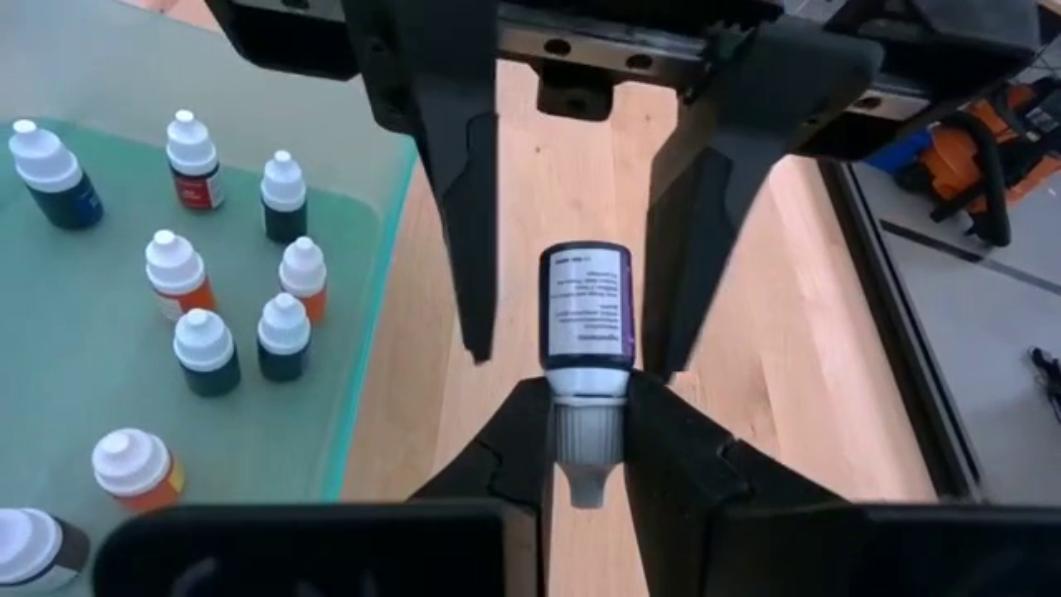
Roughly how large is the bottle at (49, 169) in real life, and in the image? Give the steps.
Physical size ≈ 4.7 cm
Edges: (18, 121), (85, 226)
Size in the image = sqrt((85 - 18)^2 + (226 - 121)^2) = 125 px
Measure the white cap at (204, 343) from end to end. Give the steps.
Physical size ≈ 2.2 cm
Edges: (179, 319), (224, 363)
Size in the image = sqrt((224 - 179)^2 + (363 - 319)^2) = 63 px
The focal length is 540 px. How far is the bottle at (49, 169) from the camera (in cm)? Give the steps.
Distance from the camera = focal length * physical size / size in the image = 540 * 4.7 / 125 = 20.3 cm
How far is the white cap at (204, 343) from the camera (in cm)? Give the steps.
Distance from the camera = focal length * physical size / size in the image = 540 * 2.2 / 63 = 18.9 cm
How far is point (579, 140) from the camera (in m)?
0.378
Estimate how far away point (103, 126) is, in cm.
25.1
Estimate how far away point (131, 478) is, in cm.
15.9
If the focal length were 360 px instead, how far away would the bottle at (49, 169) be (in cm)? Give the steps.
Distance from the camera = focal length * physical size / size in the image = 360 * 4.7 / 125 = 13.5 cm
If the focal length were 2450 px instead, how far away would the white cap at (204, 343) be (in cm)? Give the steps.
Distance from the camera = focal length * physical size / size in the image = 2450 * 2.2 / 63 = 85.6 cm
